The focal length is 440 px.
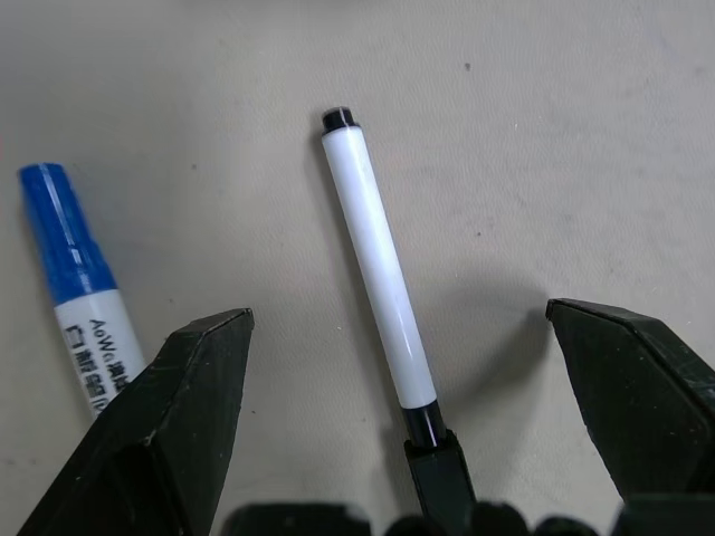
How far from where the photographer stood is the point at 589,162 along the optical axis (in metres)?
0.110

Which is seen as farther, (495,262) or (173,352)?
(495,262)

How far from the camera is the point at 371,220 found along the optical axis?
0.337ft

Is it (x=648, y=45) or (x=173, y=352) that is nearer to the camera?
(x=173, y=352)

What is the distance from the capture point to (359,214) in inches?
4.04

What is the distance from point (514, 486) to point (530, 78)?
4.11 inches

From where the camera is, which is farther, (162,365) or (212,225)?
(212,225)

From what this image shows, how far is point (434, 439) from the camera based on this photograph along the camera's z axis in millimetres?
104

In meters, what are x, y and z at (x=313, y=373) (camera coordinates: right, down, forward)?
(-0.011, 0.026, 0.113)

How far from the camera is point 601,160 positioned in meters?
0.110

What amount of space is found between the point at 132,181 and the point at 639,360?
0.381 ft

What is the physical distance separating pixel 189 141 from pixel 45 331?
0.062 metres

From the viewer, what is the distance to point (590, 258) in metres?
0.112

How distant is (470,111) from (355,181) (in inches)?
1.38

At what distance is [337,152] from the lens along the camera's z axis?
0.342 feet

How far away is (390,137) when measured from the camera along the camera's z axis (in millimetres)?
110

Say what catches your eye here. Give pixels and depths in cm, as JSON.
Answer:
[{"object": "black-capped marker", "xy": [378, 268], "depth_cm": 10.3}, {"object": "blue-capped marker", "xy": [76, 279], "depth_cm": 10.2}]

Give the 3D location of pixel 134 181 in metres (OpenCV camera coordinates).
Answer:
(-0.056, -0.022, 0.111)
